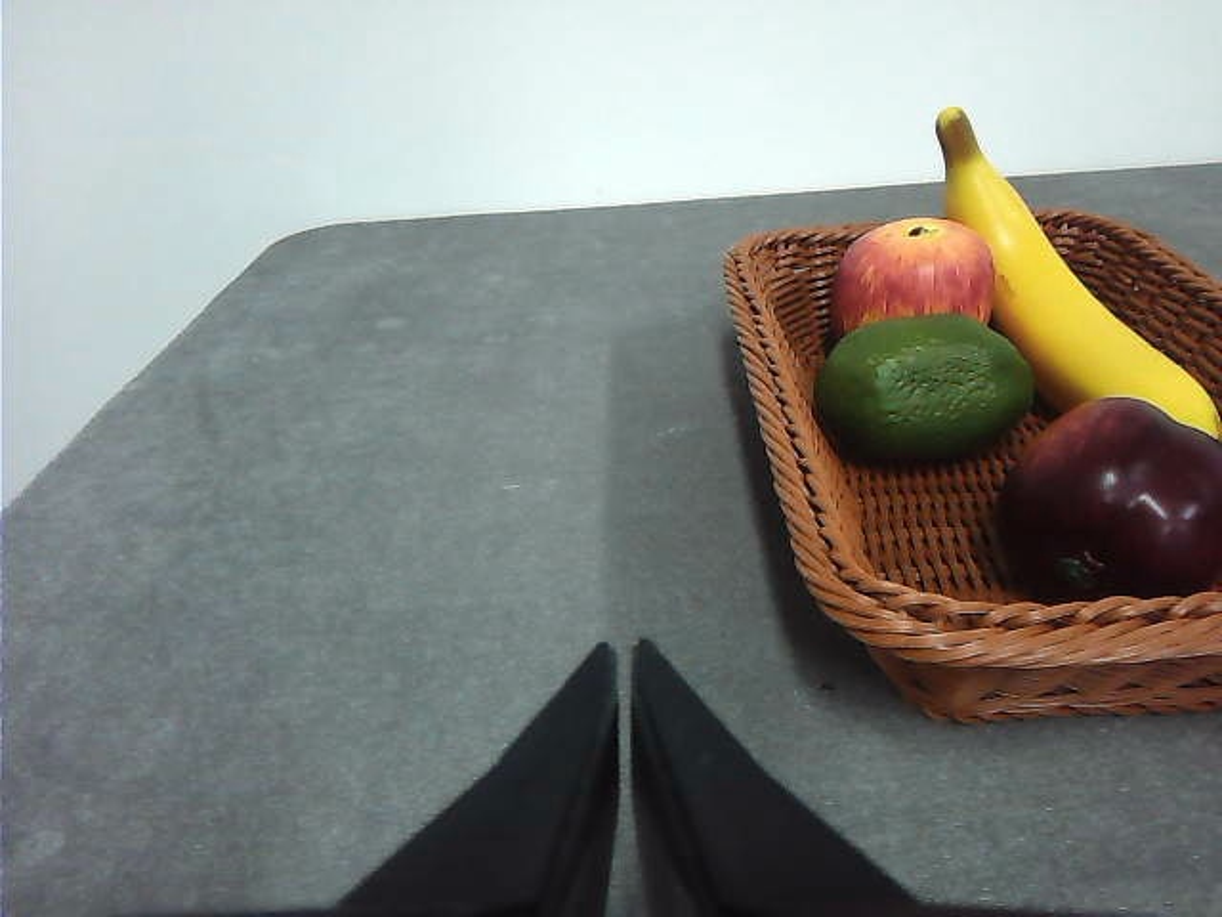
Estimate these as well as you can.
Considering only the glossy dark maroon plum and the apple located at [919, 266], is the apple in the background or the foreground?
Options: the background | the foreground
the background
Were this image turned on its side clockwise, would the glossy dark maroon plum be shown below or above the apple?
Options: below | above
below
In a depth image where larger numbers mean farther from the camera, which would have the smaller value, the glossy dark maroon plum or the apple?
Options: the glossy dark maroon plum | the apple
the glossy dark maroon plum
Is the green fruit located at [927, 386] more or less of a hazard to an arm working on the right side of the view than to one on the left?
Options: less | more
more
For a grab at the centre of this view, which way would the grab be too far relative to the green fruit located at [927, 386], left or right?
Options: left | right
left
